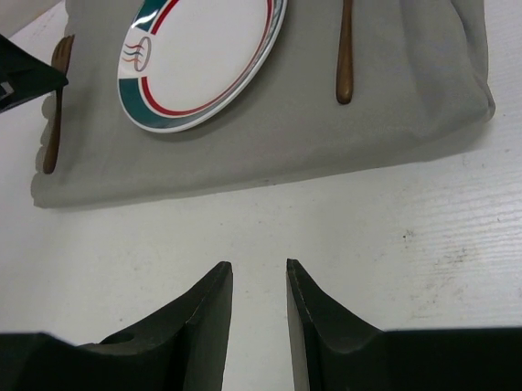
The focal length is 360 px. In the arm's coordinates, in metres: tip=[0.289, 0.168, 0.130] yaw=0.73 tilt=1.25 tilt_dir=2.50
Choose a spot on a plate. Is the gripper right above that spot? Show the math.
Plate: at (191, 54)
Going straight down, the gripper lands at: (346, 294)
Offset right in the image ≈ -0.126 m
Offset up in the image ≈ 0.233 m
Image right, in the arm's axes = (cos(yaw), sin(yaw)) = (cos(0.73), sin(0.73)) = (0.745, 0.667)
Image up, in the arm's axes = (-sin(yaw), cos(yaw)) = (-0.667, 0.745)
Move = offset right * image right + offset up * image up = -0.126 * (0.745, 0.667) + 0.233 * (-0.667, 0.745) = (-0.249, 0.090) m
Goal = tip + move = (0.289, 0.168) + (-0.249, 0.090) = (0.040, 0.258) m
Distance to move = sqrt((-0.249)^2 + 0.090^2) = 0.265 m
Lined up (within 0.02 m)? 0.265 >= 0.02, so no
